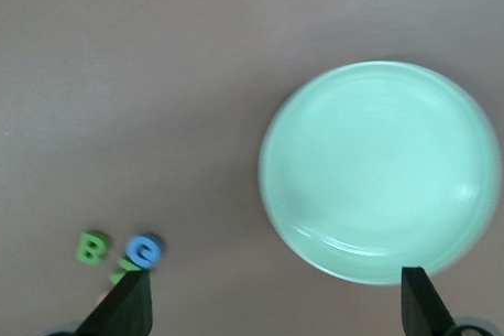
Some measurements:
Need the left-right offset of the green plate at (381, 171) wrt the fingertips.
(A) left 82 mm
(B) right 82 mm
B

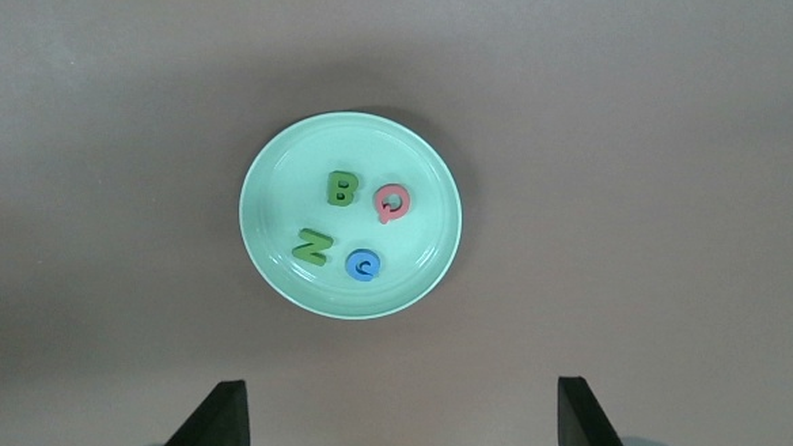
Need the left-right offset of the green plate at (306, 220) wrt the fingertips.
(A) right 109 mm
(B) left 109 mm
B

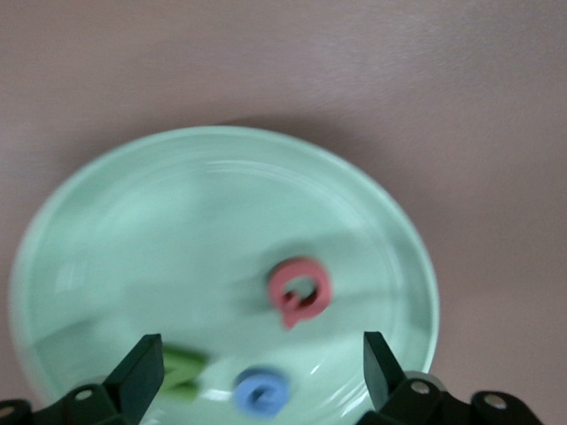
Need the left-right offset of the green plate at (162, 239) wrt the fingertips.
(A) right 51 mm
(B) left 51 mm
B

